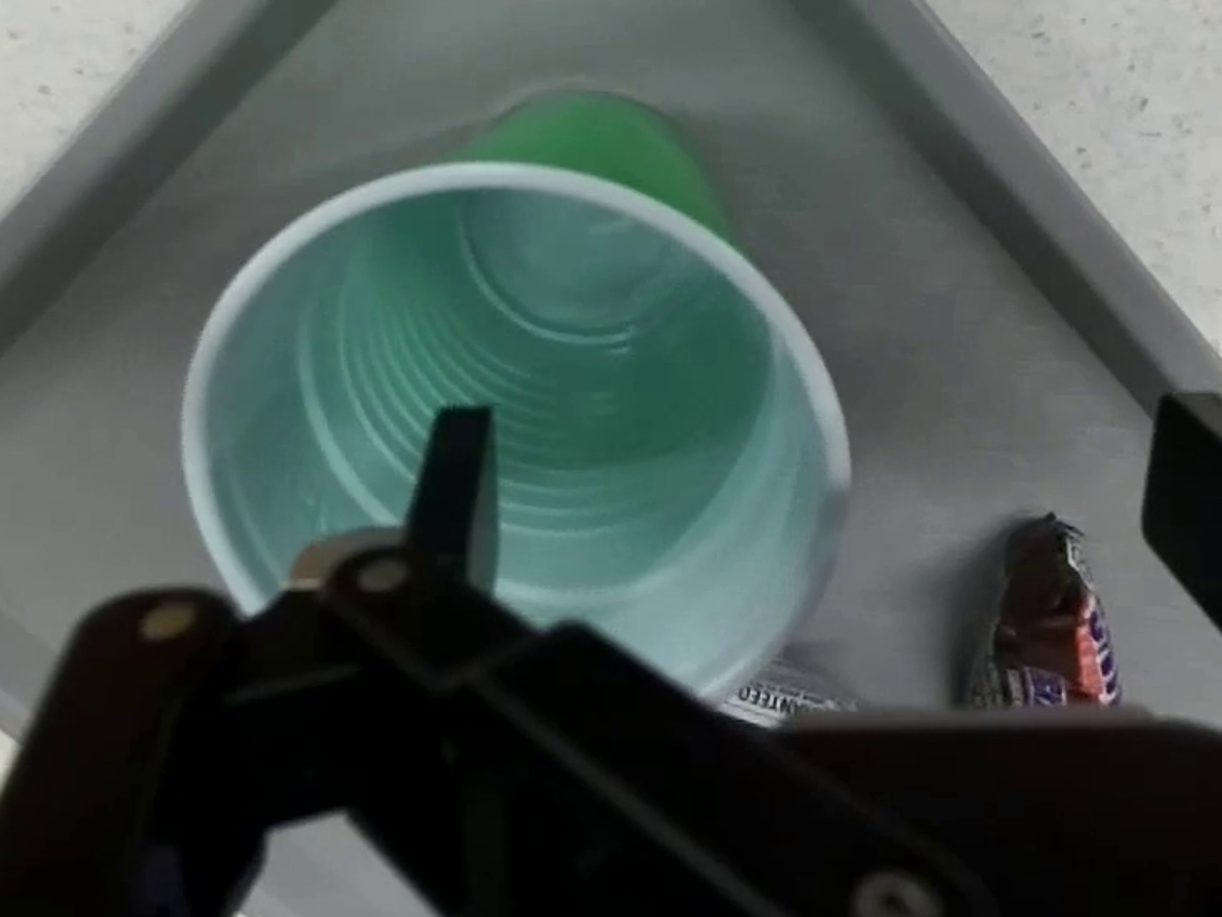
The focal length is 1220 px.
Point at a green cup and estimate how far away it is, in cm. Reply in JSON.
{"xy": [520, 280], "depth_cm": 28.3}
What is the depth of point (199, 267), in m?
0.292
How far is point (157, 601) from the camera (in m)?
0.109
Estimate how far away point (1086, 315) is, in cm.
27.1
